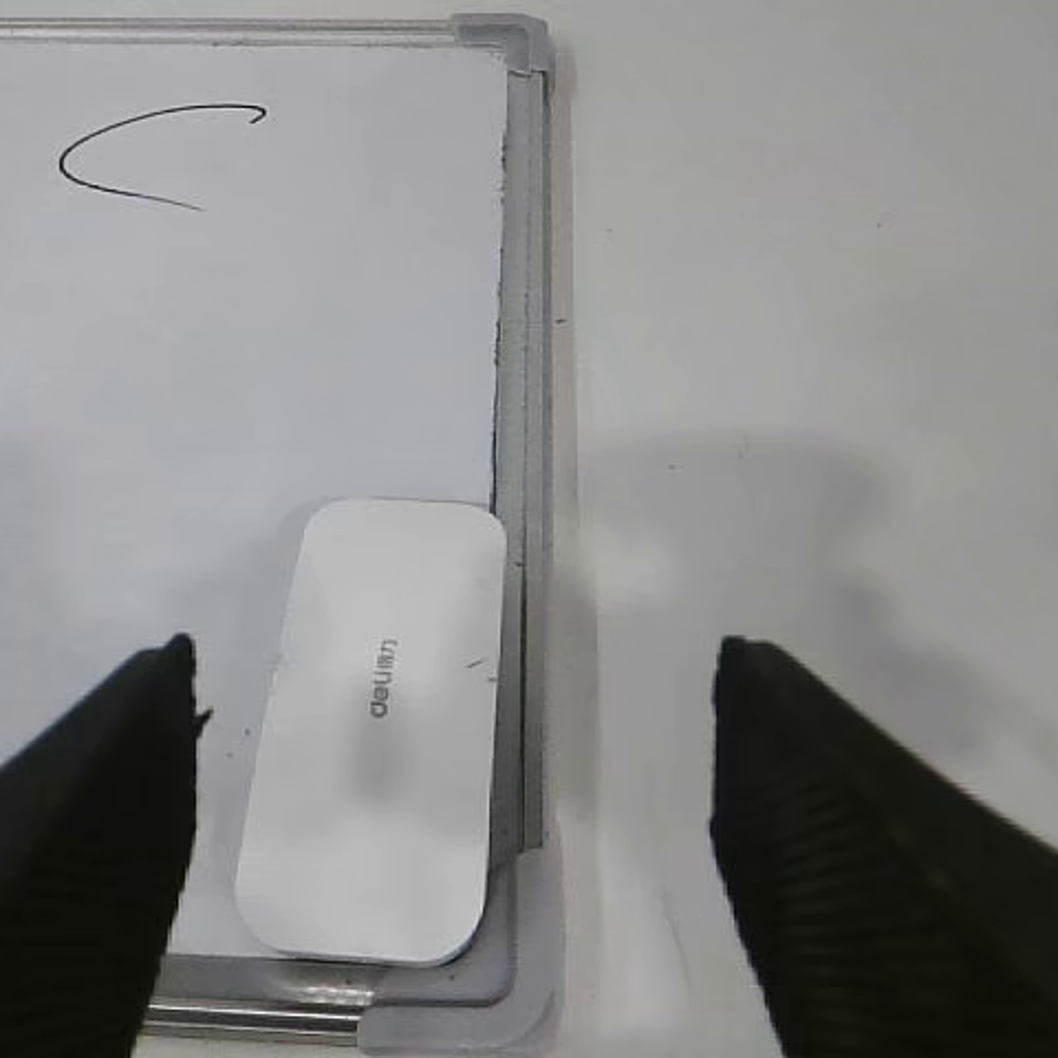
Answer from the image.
Operator: From end to end, how long is the eraser?
Robot: Roughly 5.3 inches.
Operator: depth of the eraser
Robot: Approximately 11.3 inches.
Operator: Give me the width of the eraser, please.
Robot: Just about 2.4 inches.
